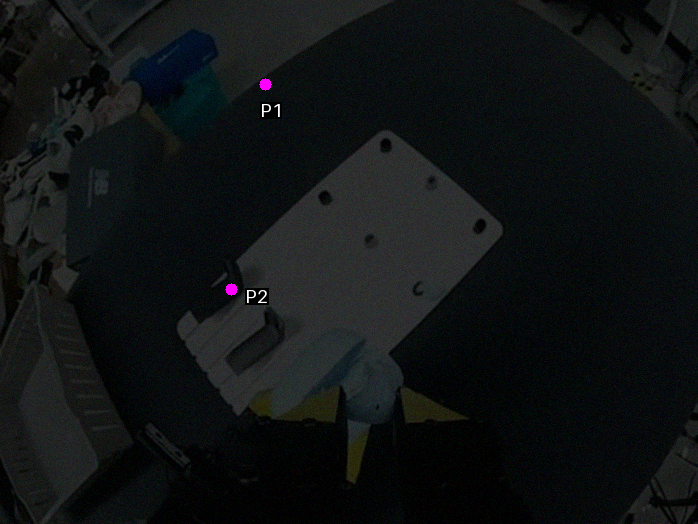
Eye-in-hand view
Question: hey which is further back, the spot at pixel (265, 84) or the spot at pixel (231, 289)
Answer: The spot at pixel (265, 84) sits farther back.

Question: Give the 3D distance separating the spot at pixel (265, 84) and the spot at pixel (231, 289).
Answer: About 26.9 centimeters.

